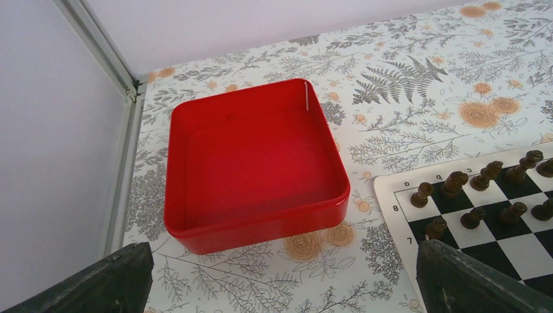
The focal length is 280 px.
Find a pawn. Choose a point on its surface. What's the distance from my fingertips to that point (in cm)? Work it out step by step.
Where the fingertips would meet: pixel (283, 257), depth ≈ 9.5 cm
Pawn: pixel (471, 218), depth ≈ 28.0 cm
Ahead = object depth - fingertip depth = 28.0 - 9.5 = 18.5 cm
Right of the fingertips ≈ 19.2 cm
Down from the fingertips ≈ 2.9 cm
Distance = √(ahead² + right² + down²) = √(18.5² + 19.2² + 2.9²) = 26.8 cm
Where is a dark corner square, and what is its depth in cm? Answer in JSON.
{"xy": [486, 252], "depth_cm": 27.0}
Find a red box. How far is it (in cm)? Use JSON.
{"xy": [258, 189], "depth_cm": 33.9}
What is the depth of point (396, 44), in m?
0.480
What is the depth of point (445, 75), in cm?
42.2
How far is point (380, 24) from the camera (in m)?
0.520
